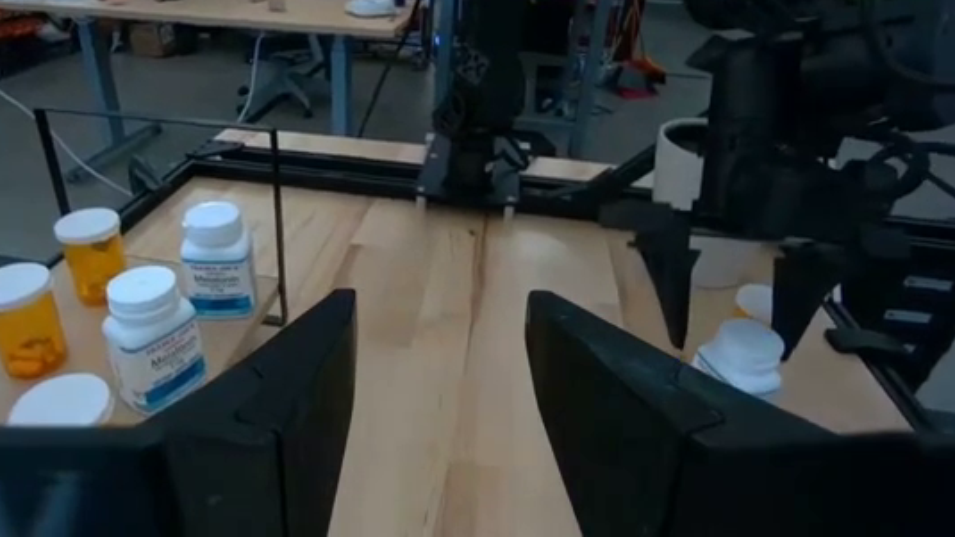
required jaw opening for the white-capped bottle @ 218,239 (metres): 0.049
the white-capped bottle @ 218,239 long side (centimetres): 8.8
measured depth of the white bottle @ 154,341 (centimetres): 34.4
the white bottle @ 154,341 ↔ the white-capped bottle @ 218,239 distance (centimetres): 9.0
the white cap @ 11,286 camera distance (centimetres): 36.4
